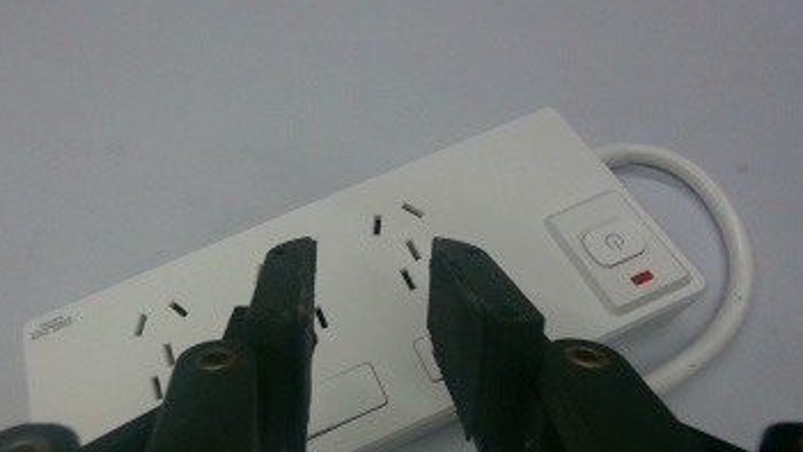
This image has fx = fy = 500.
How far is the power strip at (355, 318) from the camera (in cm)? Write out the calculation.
True size ~ 8.7 cm
Edge pixels: (307, 204), (406, 439)
Size in pixels = sqrt((406 - 307)**2 + (439 - 204)**2) = 255 px
Distance from the camera = focal length * true size / size in pixels = 500 * 8.7 / 255 = 17.1 cm
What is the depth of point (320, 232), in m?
0.18
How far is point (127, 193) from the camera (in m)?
0.23
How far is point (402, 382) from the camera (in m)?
0.15
